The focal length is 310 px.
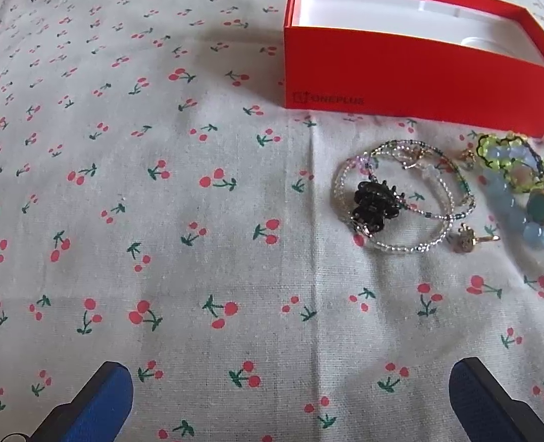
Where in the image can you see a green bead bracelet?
(514, 158)

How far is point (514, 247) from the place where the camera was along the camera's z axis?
6.42 inches

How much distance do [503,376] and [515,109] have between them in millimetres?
159

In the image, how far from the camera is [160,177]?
7.52 inches

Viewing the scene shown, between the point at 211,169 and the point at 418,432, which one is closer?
the point at 418,432

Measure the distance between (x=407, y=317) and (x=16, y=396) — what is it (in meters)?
0.19

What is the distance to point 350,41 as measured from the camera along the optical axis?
17.3cm

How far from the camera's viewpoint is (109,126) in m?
0.21

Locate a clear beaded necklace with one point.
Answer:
(413,202)

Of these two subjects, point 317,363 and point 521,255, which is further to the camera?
point 521,255

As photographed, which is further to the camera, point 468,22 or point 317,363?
point 468,22

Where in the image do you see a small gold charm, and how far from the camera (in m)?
(469, 237), 0.164 m

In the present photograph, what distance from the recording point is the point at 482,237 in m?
0.17

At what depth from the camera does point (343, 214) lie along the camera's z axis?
176 mm

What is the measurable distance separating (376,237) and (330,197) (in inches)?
1.18

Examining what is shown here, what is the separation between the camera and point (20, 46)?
305mm

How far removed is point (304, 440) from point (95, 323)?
10.6 centimetres

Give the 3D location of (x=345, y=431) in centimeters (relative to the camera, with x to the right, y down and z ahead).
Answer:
(2.7, 7.8, 12.1)

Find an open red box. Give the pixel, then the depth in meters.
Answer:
(418, 75), 0.184 meters

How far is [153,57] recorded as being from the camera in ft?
0.80

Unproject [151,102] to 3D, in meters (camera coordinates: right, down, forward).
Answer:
(-0.076, -0.075, 0.217)
